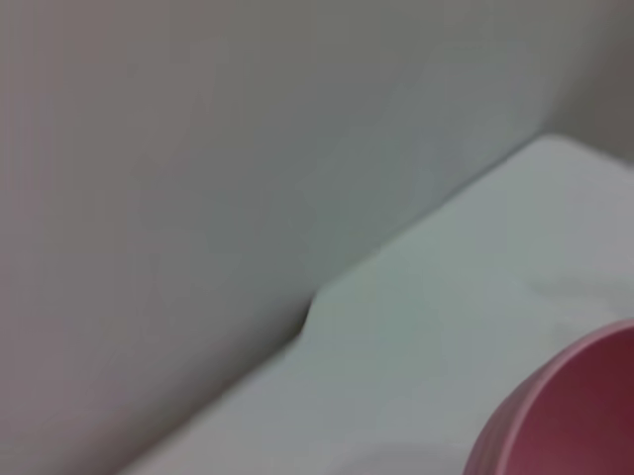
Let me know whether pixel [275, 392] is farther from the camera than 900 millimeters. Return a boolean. False
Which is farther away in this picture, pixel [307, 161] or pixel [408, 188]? Pixel [408, 188].
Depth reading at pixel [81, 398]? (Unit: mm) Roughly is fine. 378 millimeters.
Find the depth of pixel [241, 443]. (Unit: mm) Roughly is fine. 355 millimeters.
